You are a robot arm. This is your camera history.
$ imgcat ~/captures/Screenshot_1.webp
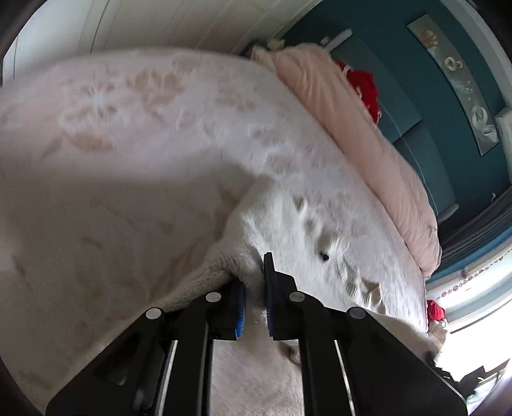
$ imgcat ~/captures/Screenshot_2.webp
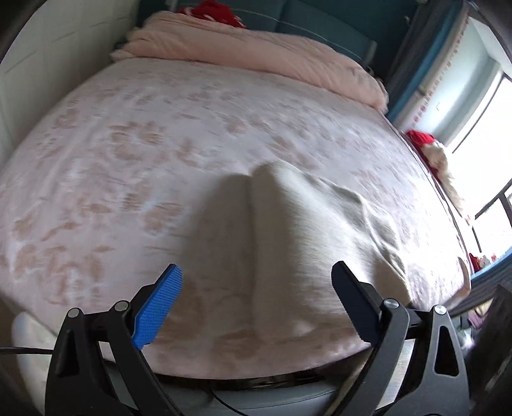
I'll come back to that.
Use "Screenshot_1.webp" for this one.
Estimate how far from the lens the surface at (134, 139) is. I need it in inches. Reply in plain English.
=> Around 6.8 in.
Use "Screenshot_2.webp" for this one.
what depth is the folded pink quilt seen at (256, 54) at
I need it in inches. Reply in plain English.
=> 29.1 in from the camera.
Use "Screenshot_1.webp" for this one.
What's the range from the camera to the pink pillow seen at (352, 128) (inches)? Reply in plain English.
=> I'd estimate 25.9 in.
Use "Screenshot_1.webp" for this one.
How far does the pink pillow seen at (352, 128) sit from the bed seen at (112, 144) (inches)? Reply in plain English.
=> approx 30.4 in
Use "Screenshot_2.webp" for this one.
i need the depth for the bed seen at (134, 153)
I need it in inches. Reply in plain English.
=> I'd estimate 12.1 in.
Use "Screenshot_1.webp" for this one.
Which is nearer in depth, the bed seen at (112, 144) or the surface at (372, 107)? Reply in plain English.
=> Should be the bed seen at (112, 144).
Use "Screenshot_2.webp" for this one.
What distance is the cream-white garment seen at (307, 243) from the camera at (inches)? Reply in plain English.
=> The depth is 8.4 in.
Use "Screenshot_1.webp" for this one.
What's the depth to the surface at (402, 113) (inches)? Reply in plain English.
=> Close to 44.8 in.
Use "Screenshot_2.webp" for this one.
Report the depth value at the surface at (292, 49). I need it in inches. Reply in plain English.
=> I'd estimate 32.3 in.
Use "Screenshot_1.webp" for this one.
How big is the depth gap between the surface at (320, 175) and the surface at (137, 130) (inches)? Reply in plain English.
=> Roughly 10.1 in farther from the camera.
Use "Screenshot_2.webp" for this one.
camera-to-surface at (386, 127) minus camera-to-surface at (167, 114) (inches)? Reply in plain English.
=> The surface at (386, 127) is farther by 22.6 in.
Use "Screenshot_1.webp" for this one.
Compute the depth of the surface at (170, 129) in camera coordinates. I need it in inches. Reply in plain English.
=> The camera is 8.3 in from the surface at (170, 129).
